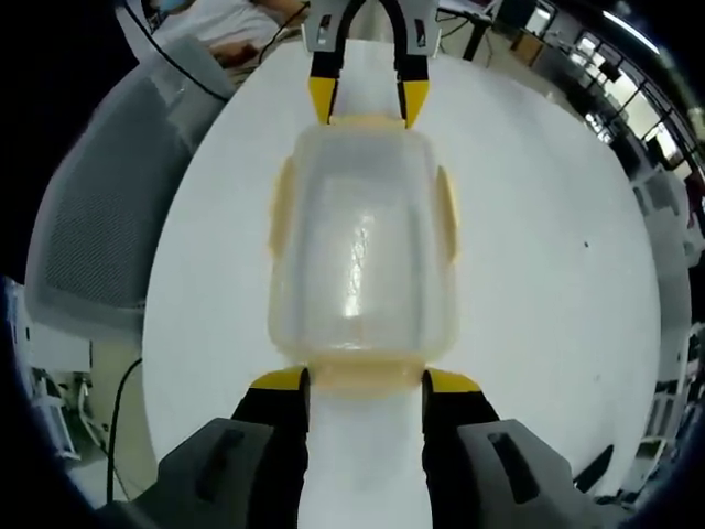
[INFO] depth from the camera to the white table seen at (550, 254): 22.2 centimeters
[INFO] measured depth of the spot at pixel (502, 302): 20.2 centimeters
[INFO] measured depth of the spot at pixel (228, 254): 19.9 centimeters
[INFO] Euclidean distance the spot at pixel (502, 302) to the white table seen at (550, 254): 11.0 centimeters
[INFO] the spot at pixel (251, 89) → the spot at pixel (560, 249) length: 52.7 centimeters
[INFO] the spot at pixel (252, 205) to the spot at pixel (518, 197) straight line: 31.3 centimeters
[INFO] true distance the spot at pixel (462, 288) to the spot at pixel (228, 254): 22.4 centimeters
